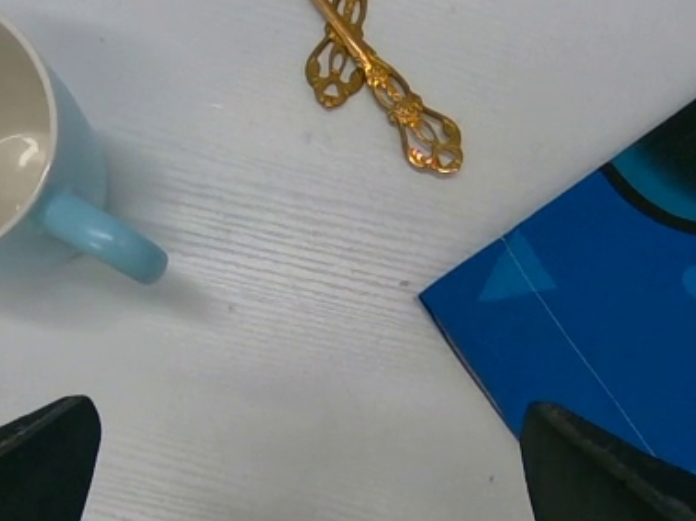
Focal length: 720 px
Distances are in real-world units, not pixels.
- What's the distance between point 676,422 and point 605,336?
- roughly 0.049 m
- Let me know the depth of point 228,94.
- roughly 0.315 m
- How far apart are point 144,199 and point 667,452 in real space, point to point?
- roughly 0.251 m
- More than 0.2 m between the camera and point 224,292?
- yes
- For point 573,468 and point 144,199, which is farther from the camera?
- point 144,199
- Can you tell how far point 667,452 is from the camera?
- roughly 0.306 m
